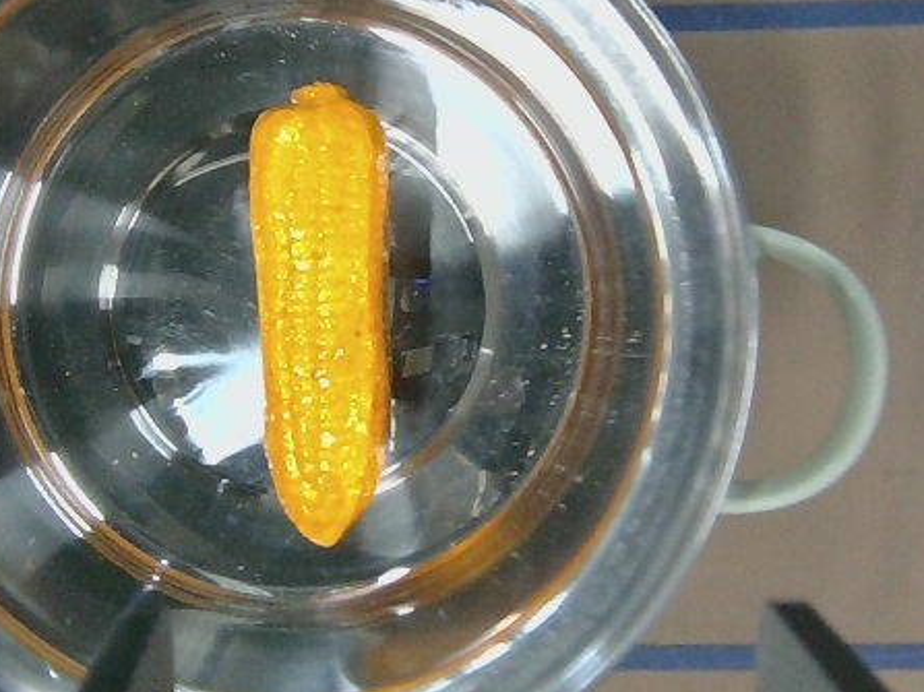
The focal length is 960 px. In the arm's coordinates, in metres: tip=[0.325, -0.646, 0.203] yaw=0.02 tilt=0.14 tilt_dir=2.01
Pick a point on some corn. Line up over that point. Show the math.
Corn: pixel (315, 147)
Going straight down, the gripper lands at: (453, 474)
Gap right in the picture ≈ -0.037 m
Gap up in the picture ≈ 0.101 m
Picture right, in the arm's axes = (cos(yaw), sin(yaw)) = (cos(0.02), sin(0.02)) = (1.000, 0.020)
Picture up, in the arm's axes = (-sin(yaw), cos(yaw)) = (-0.020, 1.000)
Move = gap right * picture right + gap up * picture up = -0.037 * (1.000, 0.020) + 0.101 * (-0.020, 1.000) = (-0.039, 0.100) m
Target = tip + move = (0.325, -0.646) + (-0.039, 0.100) = (0.286, -0.546) m
Distance to move = sqrt((-0.039)^2 + 0.100^2) = 0.107 m
Lined up already (within 0.02 m)? 0.107 >= 0.02, so no
